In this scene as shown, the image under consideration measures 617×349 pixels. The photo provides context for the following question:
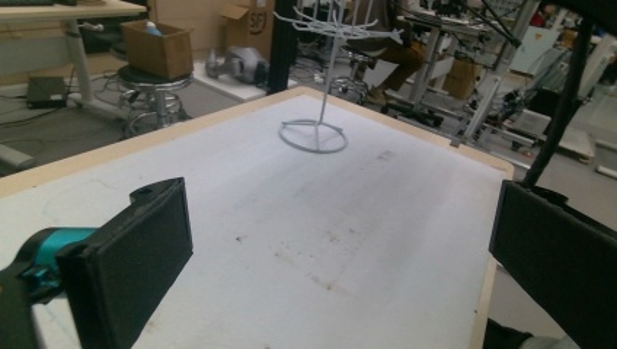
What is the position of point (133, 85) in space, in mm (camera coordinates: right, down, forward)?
(-766, -391, 1369)

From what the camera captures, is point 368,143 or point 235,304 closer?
point 235,304

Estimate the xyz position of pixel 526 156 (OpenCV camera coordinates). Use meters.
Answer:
(1.806, -0.153, 2.606)

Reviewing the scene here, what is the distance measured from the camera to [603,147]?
3.164 metres

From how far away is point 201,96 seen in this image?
2434mm

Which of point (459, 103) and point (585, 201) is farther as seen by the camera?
point (459, 103)

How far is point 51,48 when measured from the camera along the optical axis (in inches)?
69.13

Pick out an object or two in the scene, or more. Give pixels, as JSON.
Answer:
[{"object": "white wire rack", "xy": [326, 85]}]

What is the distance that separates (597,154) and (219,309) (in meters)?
3.902

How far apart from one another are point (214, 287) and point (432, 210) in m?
0.341

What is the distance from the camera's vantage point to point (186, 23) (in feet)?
9.396

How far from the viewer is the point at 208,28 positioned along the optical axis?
10.038 ft

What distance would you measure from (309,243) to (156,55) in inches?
52.39

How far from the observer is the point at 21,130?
1651 millimetres

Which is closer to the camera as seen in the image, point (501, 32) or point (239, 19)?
point (501, 32)

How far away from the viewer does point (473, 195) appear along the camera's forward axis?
0.550m

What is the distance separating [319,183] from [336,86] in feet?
8.825

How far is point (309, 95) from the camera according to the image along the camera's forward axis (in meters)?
0.844
